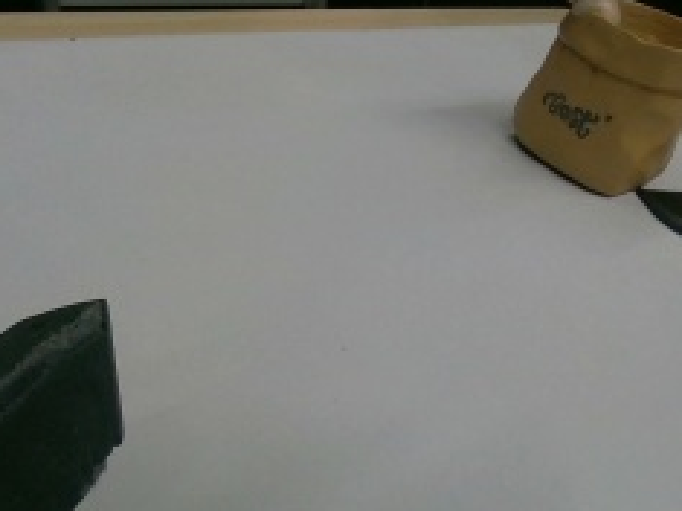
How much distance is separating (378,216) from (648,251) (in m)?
0.128

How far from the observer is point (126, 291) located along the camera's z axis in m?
0.205

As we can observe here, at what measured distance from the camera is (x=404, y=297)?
227 millimetres

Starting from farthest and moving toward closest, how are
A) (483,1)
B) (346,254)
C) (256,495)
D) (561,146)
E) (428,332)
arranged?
1. (483,1)
2. (561,146)
3. (346,254)
4. (428,332)
5. (256,495)

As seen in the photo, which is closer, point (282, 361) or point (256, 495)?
point (256, 495)

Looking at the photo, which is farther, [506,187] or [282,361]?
[506,187]

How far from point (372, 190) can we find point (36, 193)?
13.4cm

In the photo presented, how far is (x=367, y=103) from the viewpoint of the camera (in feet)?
1.158

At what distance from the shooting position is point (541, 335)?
22.4cm

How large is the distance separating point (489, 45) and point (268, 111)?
23.7 centimetres

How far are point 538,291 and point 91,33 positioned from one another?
0.915ft

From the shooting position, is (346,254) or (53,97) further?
(53,97)

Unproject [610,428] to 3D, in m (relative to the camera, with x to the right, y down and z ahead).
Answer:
(0.086, 0.055, 0.195)

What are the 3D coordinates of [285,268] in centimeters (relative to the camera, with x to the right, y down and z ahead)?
(-2.0, 0.5, 22.8)

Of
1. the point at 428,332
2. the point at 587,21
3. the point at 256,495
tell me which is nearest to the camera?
the point at 256,495

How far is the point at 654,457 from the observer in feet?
0.620

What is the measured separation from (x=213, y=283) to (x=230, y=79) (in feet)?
0.540

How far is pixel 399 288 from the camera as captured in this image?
23.1 cm

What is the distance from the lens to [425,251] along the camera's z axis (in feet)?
0.828

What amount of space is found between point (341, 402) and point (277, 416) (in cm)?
2.0

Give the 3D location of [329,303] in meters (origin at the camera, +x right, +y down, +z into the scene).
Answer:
(-0.004, 0.017, 0.218)

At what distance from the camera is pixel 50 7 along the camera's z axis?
4.839 feet

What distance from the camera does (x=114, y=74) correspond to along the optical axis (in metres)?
0.324
